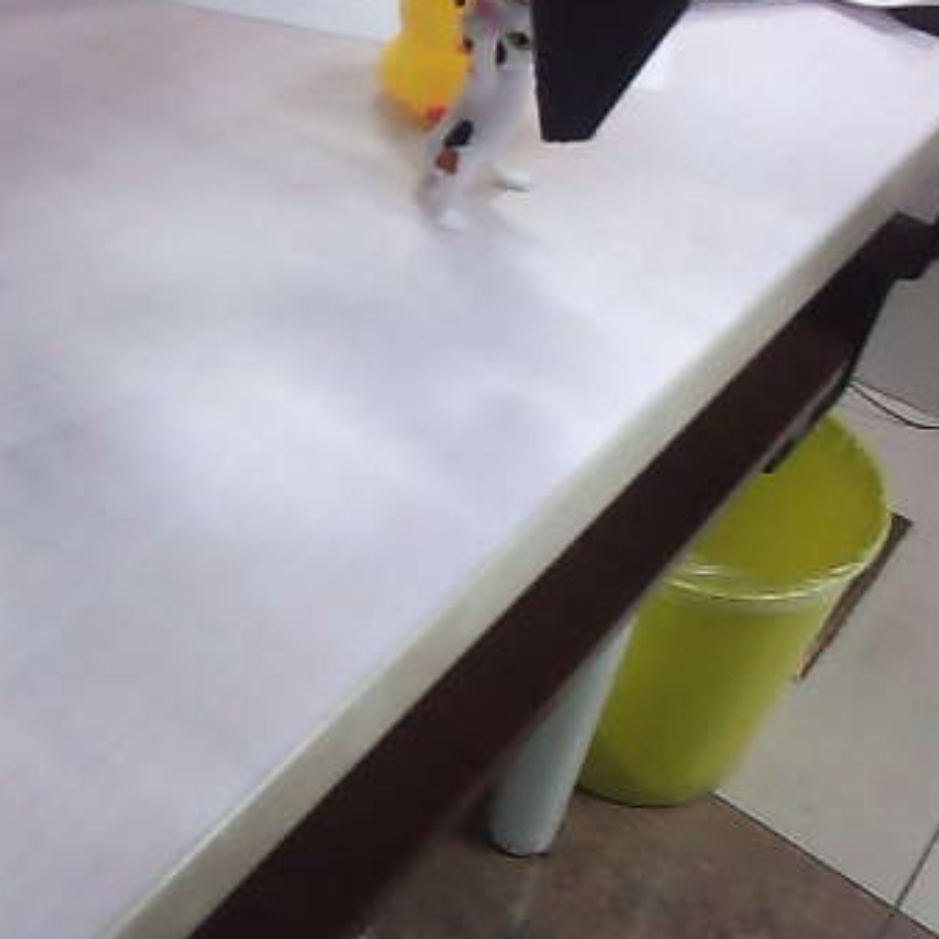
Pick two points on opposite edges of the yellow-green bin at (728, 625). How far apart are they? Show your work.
Real size ≈ 34.3 cm
Edge pixels: (613, 799), (854, 437)
Size in the image = sqrt((854 - 613)^2 + (799 - 437)^2) = 435 px
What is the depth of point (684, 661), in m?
0.921
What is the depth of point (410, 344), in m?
0.284
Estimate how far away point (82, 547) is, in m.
0.237
